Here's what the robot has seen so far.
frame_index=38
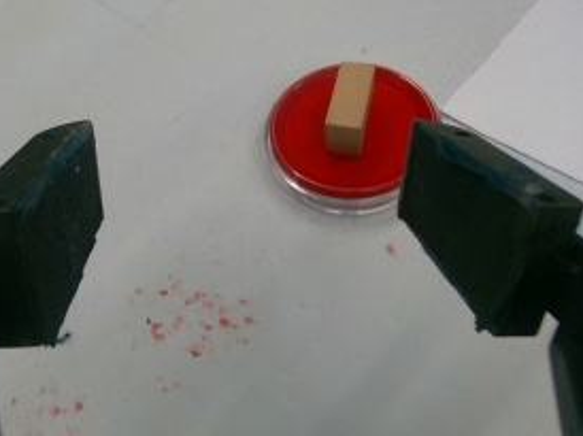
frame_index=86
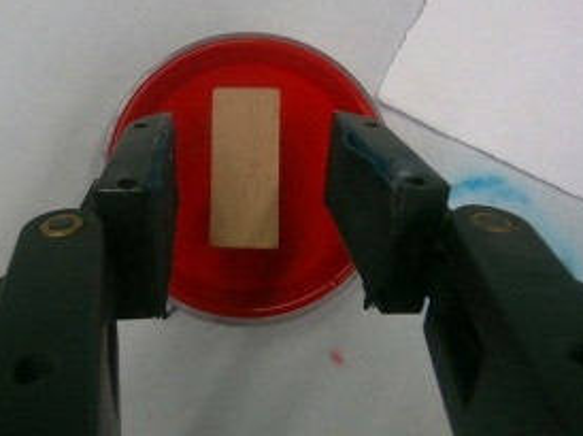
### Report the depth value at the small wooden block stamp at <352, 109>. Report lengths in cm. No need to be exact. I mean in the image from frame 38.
Roughly 19 centimetres.

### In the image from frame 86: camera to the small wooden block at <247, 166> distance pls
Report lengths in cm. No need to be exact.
Roughly 10 centimetres.

